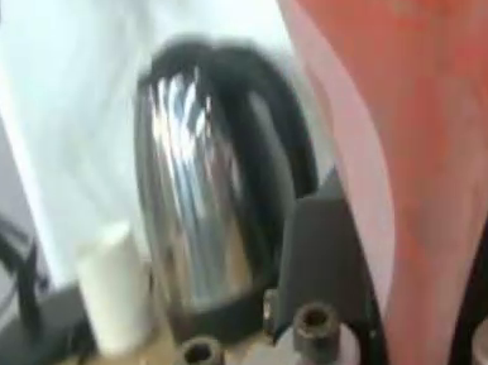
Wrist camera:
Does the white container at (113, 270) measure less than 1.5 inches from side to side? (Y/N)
N

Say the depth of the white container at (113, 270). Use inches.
About 26.6 inches

